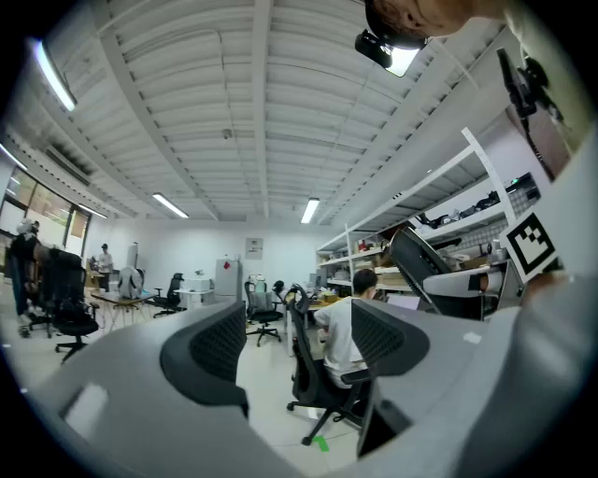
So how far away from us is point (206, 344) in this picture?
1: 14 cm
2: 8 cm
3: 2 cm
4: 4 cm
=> 4
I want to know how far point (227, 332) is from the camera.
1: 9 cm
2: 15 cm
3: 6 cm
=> 3
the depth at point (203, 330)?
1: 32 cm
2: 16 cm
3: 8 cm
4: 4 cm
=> 4
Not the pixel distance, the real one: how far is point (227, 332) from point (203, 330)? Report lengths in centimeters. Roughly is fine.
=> 2 cm.
